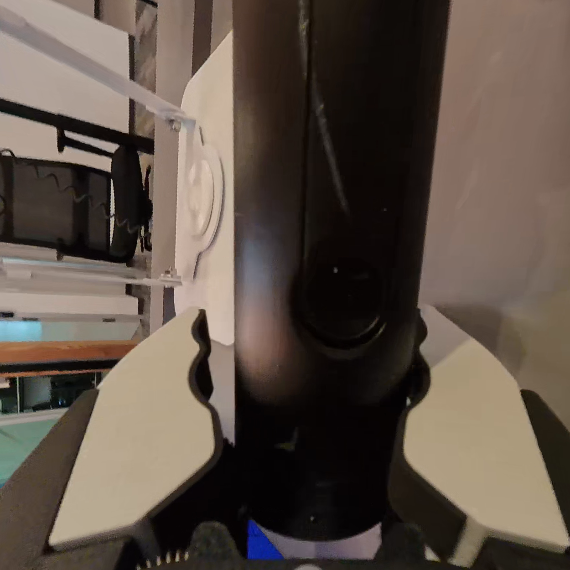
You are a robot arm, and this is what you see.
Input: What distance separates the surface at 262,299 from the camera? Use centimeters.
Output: About 7.5 centimeters.
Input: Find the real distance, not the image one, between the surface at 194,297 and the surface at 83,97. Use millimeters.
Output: About 4583 millimeters.
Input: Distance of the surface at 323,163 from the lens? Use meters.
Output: About 0.070 meters.
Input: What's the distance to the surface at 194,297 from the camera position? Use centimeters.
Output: About 34.9 centimeters.
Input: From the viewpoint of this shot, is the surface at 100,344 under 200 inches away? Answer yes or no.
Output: Yes.
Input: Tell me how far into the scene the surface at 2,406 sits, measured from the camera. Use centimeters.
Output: About 492.2 centimeters.
